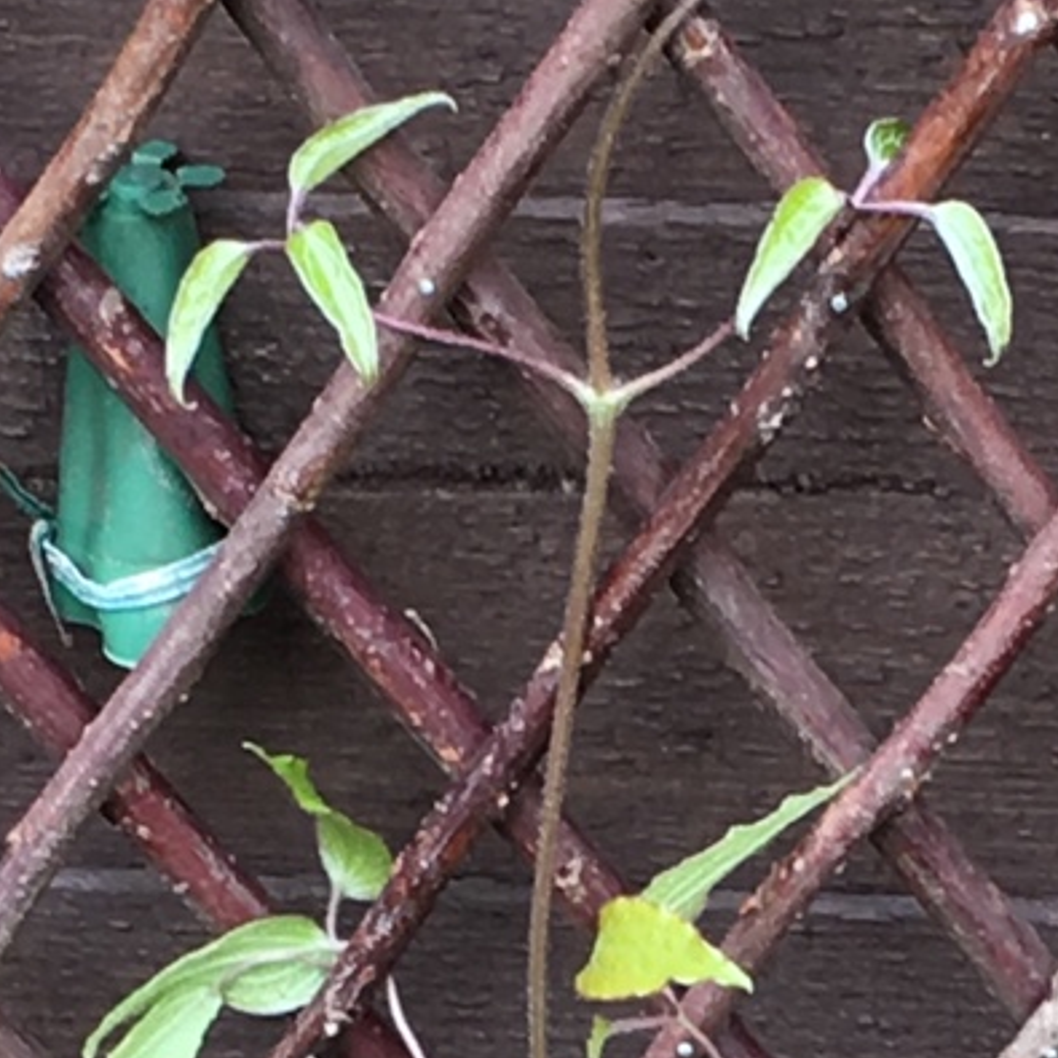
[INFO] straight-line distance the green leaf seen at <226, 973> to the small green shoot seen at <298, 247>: 15.0 centimeters
